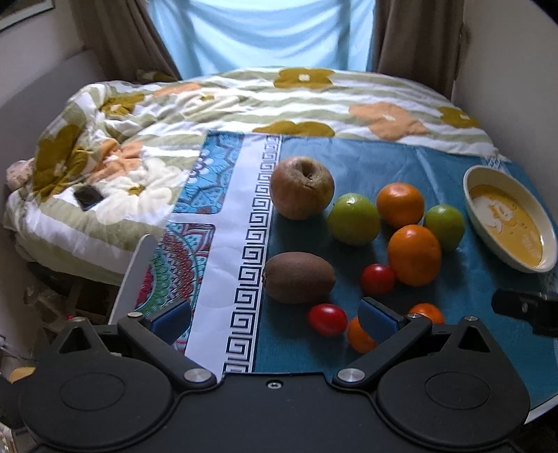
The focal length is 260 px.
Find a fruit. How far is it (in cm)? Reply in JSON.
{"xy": [301, 184], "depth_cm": 25.8}
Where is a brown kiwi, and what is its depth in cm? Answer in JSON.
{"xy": [295, 277], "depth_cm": 22.6}
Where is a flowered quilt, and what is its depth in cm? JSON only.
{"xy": [128, 140], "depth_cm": 84.1}
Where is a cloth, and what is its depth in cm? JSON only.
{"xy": [415, 41], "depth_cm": 96.6}
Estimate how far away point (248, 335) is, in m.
0.228
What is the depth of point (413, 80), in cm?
117.0
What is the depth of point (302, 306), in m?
0.243
